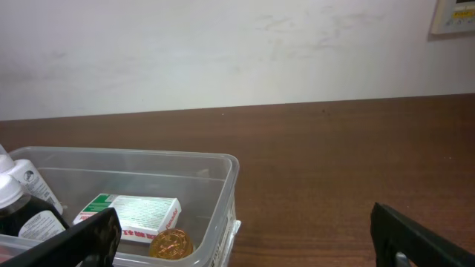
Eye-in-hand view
Operator: From the wrist camera view, is the white cap at [15, 191] on the gripper's left side?
Robot: yes
Operator: What's the spacing between the jaw tips and the container at [83, 173]? Tell me briefly.
Robot: My estimate: 31.9 centimetres.
Operator: In the direction the gripper is pointing, how far off is the white cap at [15, 191]? Tell me briefly.
Robot: Around 12.4 centimetres forward.
